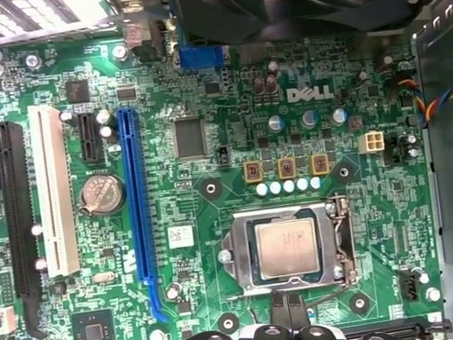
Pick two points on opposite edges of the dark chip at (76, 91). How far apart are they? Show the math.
Actual span: about 1.2 cm
Endpoints: (67, 92), (89, 91)
Span in the image = sqrt((89 - 67)^2 + (92 - 91)^2) = 22 px
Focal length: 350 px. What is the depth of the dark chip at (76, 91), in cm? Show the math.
Depth = focal length * actual span / span in the image = 350 * 1.2 / 22 = 19.1 cm
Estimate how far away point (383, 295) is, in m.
0.203
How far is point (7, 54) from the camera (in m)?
0.188
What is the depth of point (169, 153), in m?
0.194
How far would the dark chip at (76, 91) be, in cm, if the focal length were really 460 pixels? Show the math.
Depth = focal length * actual span / span in the image = 460 * 1.2 / 22 = 25.1 cm
